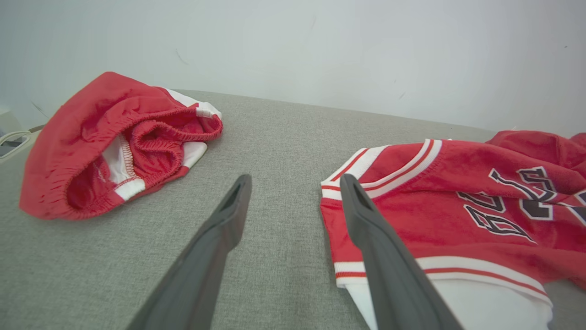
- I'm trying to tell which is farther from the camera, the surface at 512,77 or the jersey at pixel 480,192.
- The surface at 512,77.
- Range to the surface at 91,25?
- 46.7 cm.
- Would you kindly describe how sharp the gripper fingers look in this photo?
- Slightly blurry and out of focus.
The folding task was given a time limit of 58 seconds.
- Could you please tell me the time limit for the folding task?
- 58 seconds
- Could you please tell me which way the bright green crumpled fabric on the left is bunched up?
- The crumpled fabric on the left is red with white parts, not bright green, and it is bunched into a loose heap.
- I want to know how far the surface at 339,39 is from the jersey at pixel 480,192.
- 42.0 cm.
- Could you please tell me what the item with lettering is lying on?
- The item with lettering is lying on a flat grey surface.
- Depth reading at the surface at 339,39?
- 48.8 cm.
